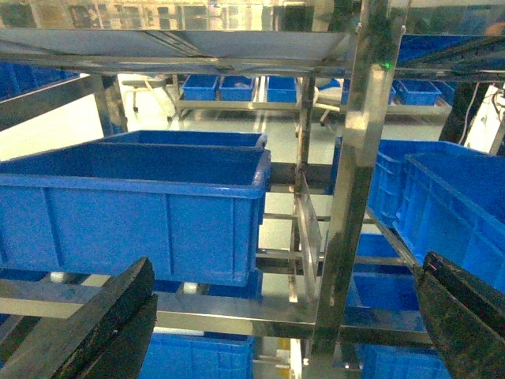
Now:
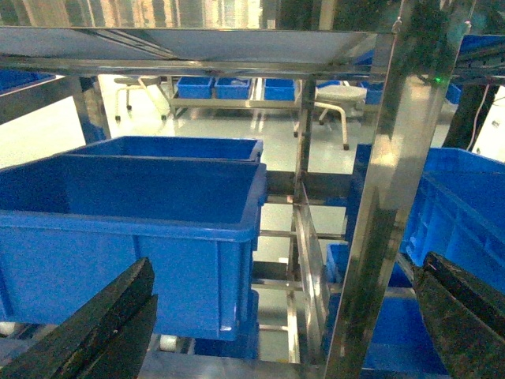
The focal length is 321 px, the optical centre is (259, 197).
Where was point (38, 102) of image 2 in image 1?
[66, 97]
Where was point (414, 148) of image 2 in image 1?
[376, 115]
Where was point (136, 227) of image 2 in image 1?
[166, 186]
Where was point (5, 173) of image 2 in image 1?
[48, 154]
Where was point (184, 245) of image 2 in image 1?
[205, 203]
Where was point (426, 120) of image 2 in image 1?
[382, 94]
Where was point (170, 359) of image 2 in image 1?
[191, 300]
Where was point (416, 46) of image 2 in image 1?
[372, 42]
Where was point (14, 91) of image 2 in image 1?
[47, 87]
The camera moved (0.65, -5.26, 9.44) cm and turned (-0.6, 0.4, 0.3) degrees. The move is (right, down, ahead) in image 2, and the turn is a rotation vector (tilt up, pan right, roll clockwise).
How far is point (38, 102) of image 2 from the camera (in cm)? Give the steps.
Match in image 1: (66, 97)
Lens distortion: small
Corrected for the turn = (66, 97) rotated by (0.6, -0.4, -0.3) degrees = (62, 94)
Disparity in x = 62 - 38 = 24 px
Pixels from centre = 62 - 259 = -197 px
Depth = (focal length * move right - pixels from centre * move ahead) / disparity = (321 * 0.65 - (-197) * 9.44) / 24 = (208.65 - (-1859.68)) / 24 = 2068.33 / 24 = 86.2 cm
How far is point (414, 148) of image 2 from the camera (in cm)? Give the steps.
Match in image 1: (376, 115)
Lens distortion: small
Corrected for the turn = (376, 115) rotated by (0.6, -0.4, -0.3) degrees = (373, 111)
Disparity in x = 373 - 414 = -41 px
Pixels from centre = 373 - 259 = 114 px
Depth = (focal length * move right - pixels from centre * move ahead) / disparity = (321 * 0.65 - 114 * 9.44) / (-41) = (208.65 - 1076.16) / (-41) = -867.51 / (-41) = 21.2 cm
